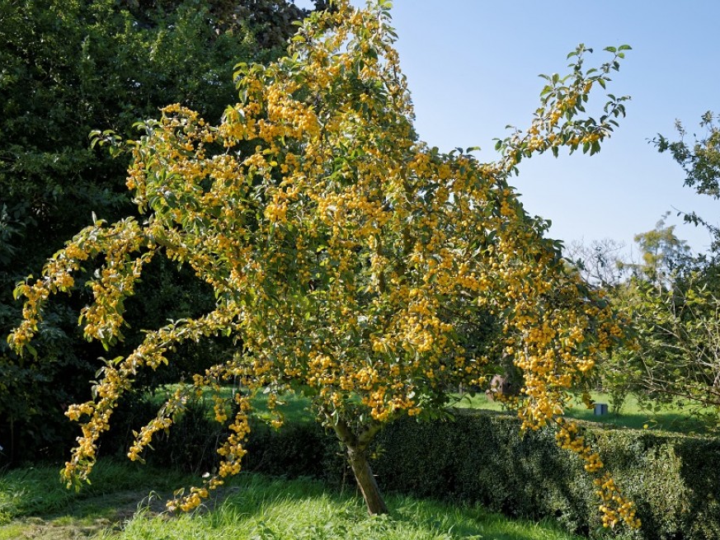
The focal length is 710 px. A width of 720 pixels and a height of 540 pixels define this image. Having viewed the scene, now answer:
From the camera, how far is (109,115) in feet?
28.0

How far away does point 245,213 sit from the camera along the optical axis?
4.37 meters

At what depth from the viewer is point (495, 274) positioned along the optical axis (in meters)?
4.05

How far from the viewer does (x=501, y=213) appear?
13.7ft

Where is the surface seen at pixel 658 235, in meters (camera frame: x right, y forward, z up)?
(11.77, 28.22, 1.37)

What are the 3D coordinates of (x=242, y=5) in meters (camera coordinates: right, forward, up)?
(-2.10, 12.68, 4.74)

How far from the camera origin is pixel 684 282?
891 cm

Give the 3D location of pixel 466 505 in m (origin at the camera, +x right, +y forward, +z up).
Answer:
(1.06, 7.10, -2.35)

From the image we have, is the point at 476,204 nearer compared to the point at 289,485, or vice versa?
the point at 476,204

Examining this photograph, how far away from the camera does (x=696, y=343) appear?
6.23 metres

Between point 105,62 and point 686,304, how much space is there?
7.03m

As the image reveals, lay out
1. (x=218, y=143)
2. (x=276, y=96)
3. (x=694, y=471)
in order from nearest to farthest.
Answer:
(x=276, y=96) → (x=694, y=471) → (x=218, y=143)

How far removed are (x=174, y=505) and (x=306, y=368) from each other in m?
1.14

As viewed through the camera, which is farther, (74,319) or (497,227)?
(74,319)

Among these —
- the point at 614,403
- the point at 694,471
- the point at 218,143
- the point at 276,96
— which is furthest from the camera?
the point at 218,143

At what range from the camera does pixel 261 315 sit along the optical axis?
13.7 feet

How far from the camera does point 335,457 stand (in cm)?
779

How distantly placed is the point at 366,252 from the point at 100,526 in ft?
11.4

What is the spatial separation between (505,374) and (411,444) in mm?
2578

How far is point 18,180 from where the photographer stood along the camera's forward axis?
734 centimetres

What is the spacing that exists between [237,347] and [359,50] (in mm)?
5302

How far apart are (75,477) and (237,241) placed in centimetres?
177

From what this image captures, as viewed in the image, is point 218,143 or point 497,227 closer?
point 497,227
